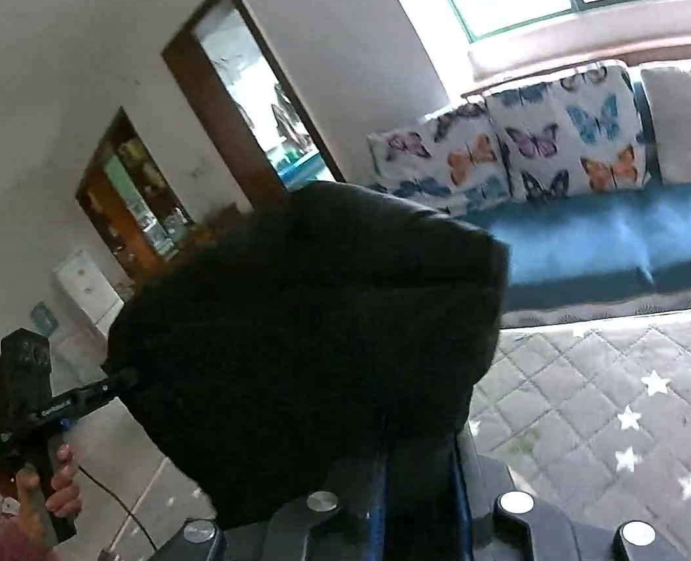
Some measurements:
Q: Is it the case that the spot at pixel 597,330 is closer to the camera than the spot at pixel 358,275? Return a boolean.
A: false
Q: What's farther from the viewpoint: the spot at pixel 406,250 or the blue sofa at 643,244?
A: the blue sofa at 643,244
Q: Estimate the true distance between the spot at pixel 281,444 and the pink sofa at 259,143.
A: not visible
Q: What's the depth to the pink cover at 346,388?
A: not in the image
